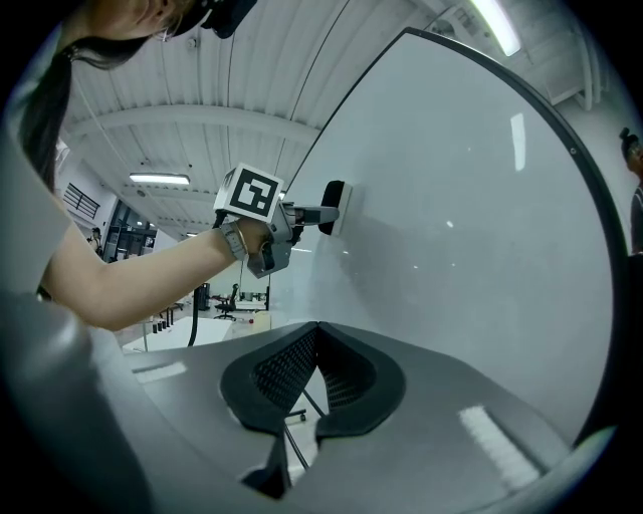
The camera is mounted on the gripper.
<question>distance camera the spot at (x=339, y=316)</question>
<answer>25cm</answer>
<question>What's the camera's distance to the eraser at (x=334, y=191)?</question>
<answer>27cm</answer>
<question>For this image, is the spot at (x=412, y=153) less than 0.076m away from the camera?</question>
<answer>nope</answer>
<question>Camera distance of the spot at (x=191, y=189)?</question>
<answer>207cm</answer>
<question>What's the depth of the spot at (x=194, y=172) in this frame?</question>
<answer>171cm</answer>
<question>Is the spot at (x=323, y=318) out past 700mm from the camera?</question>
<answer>nope</answer>
